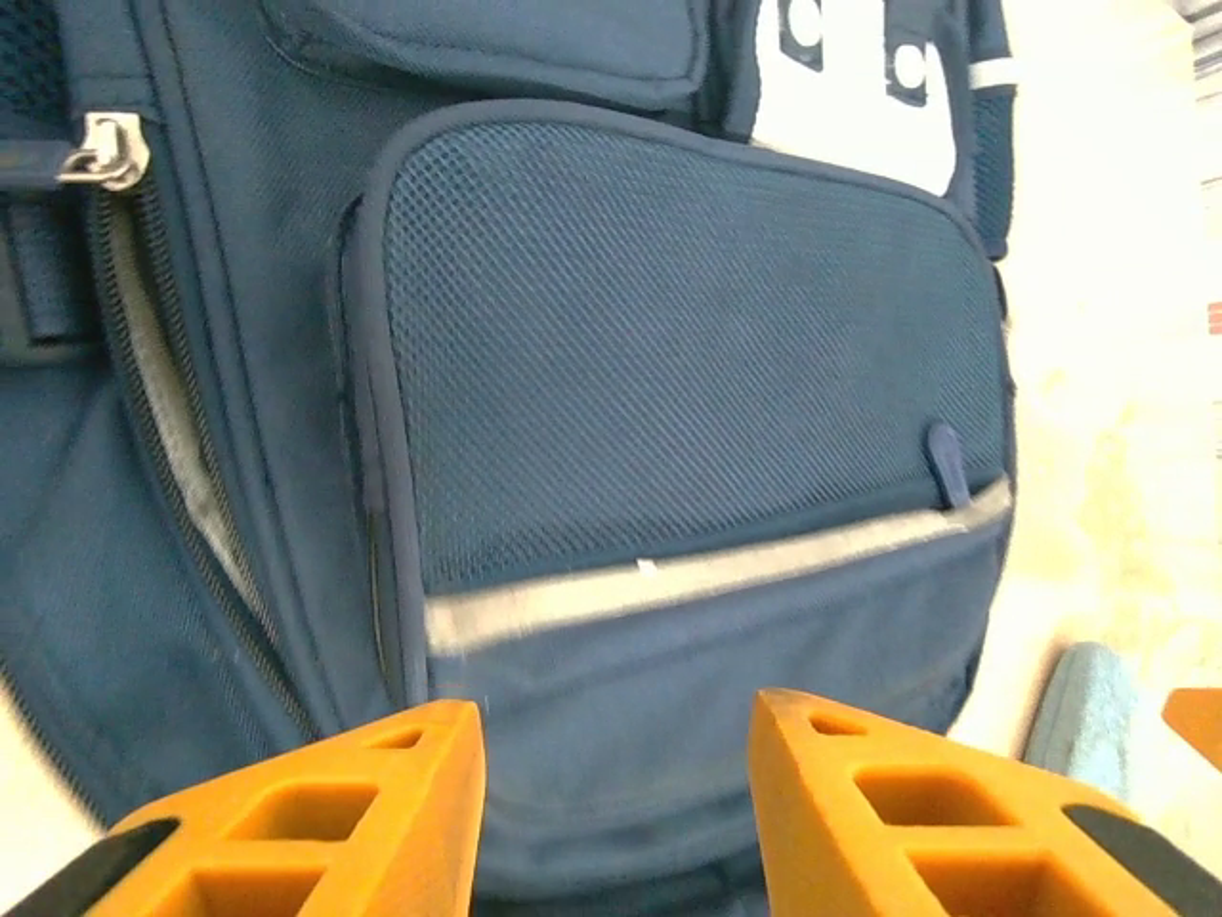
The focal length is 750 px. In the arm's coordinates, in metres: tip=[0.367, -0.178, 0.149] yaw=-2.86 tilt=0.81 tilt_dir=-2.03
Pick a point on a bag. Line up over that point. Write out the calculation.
Bag: pixel (554, 354)
Spot straight below the gripper: (437, 663)
Offset right in the picture: about 0.018 m
Offset up in the picture: about 0.059 m
Picture right, in the arm's axes = (cos(yaw), sin(yaw)) = (cos(-2.86), sin(-2.86)) = (-0.961, -0.278)
Picture up, in the arm's axes = (-sin(yaw), cos(yaw)) = (0.278, -0.961)
Move = offset right * picture right + offset up * picture up = 0.018 * (-0.961, -0.278) + 0.059 * (0.278, -0.961) = (-0.001, -0.062) m
Goal = tip + move = (0.367, -0.178) + (-0.001, -0.062) = (0.366, -0.240) m
Length of the move = sqrt((-0.001)^2 + (-0.062)^2) = 0.062 m
Lined up to begin with (within 0.02 m)? 0.062 >= 0.02, so no
